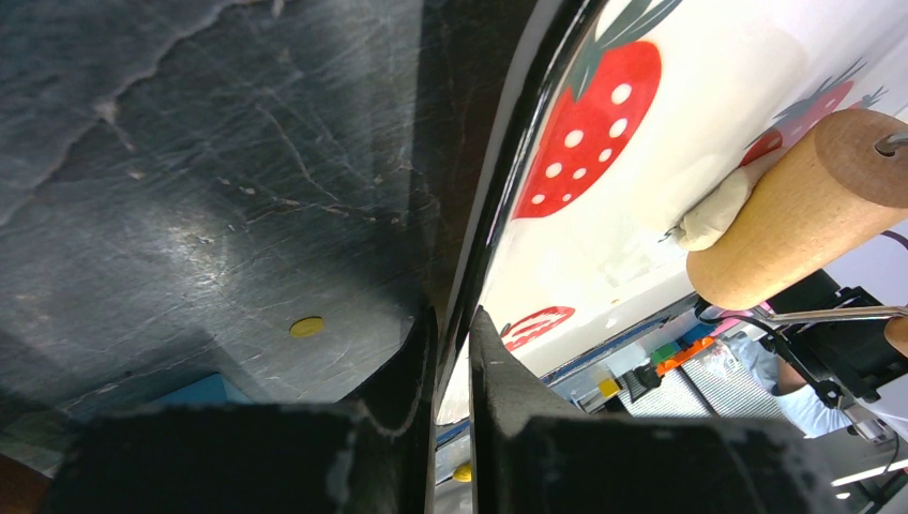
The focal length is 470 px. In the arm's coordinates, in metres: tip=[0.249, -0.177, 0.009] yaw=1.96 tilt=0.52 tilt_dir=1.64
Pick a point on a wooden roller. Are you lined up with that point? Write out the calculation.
Wooden roller: pixel (827, 200)
Where the gripper would land: (449, 306)
Offset right in the image ≈ 0.126 m
Offset up in the image ≈ 0.015 m
Image right, in the arm's axes = (cos(yaw), sin(yaw)) = (cos(1.96), sin(1.96)) = (-0.379, 0.925)
Image up, in the arm's axes = (-sin(yaw), cos(yaw)) = (-0.925, -0.379)
Move = offset right · image right + offset up · image up = 0.126 · (-0.379, 0.925) + 0.015 · (-0.925, -0.379) = (-0.062, 0.111) m
Target = tip + move = (0.249, -0.177) + (-0.062, 0.111) = (0.187, -0.066) m
Length of the move = √((-0.062)² + 0.111²) = 0.127 m
Lined up (within 0.02 m)? 0.127 ≥ 0.02, so no
